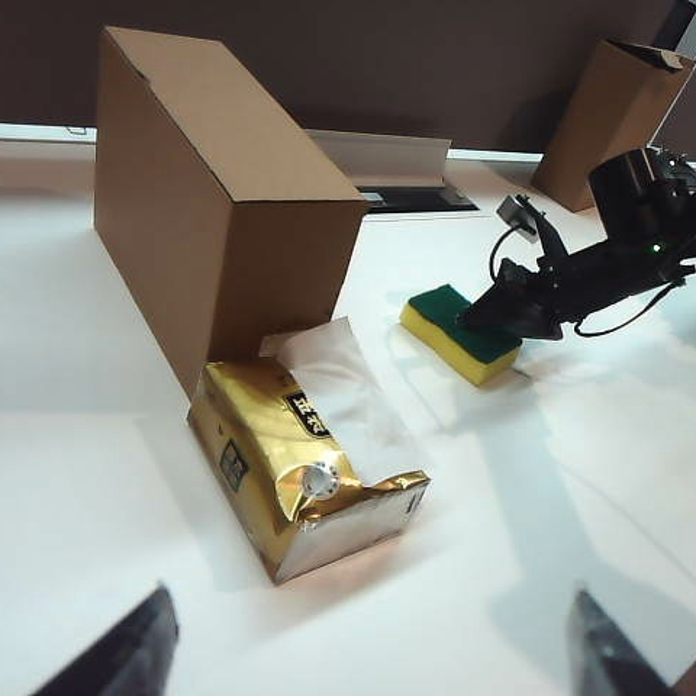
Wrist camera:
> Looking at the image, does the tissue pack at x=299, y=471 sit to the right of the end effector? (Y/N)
N.
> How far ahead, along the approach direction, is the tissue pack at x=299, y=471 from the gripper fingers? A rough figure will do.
9 inches.
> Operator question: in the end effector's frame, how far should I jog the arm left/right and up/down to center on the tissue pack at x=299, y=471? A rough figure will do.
Left: 3 inches; down: 7 inches.
